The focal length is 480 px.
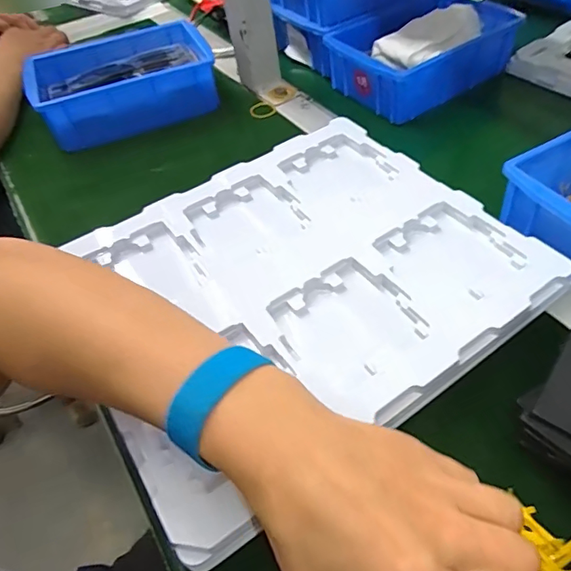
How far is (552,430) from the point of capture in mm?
243

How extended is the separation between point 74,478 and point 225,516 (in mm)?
1019

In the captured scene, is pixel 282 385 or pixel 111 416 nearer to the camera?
pixel 282 385

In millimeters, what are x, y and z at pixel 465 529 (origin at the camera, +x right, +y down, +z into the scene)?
(77, 104, 199)

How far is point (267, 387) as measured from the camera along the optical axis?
0.221 meters

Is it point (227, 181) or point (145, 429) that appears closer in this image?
point (145, 429)

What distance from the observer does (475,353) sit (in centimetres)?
31.3

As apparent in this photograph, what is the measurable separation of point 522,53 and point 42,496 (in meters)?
1.245

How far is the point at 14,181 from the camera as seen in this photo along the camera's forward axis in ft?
1.735

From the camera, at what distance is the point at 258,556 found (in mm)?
263

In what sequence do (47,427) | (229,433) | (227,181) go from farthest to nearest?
1. (47,427)
2. (227,181)
3. (229,433)

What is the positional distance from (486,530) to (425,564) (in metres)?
0.036

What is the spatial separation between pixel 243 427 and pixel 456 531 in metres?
0.101

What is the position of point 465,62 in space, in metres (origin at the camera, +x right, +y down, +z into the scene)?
(0.198, -0.246, 0.512)

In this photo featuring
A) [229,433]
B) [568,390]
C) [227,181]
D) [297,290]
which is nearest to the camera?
[229,433]

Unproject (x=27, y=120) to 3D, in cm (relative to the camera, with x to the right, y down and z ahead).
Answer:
(-30.4, -19.5, 58.2)

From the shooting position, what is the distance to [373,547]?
18.6 cm

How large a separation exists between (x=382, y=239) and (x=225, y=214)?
0.146 metres

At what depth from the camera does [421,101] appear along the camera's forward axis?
51.4 cm

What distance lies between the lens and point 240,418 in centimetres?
20.8

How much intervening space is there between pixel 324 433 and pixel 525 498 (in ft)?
0.471

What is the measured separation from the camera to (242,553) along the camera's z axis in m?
0.267

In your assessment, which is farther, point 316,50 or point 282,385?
point 316,50
